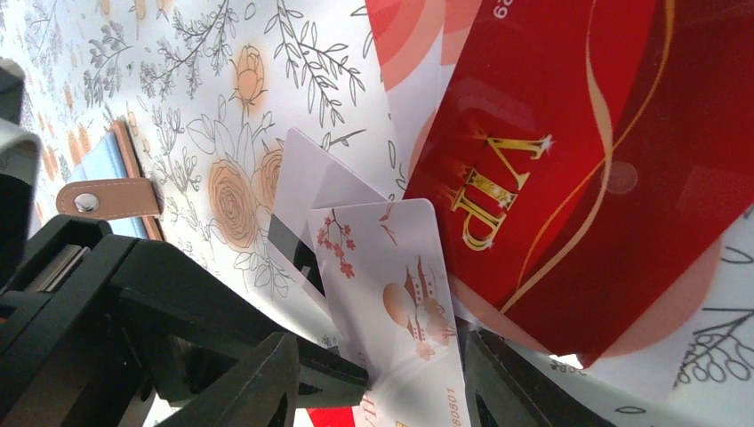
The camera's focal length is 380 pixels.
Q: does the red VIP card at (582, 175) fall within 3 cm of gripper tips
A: No
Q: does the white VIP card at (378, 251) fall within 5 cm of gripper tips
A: Yes
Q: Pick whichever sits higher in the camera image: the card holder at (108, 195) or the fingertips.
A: The card holder at (108, 195)
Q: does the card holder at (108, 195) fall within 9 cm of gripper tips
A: No
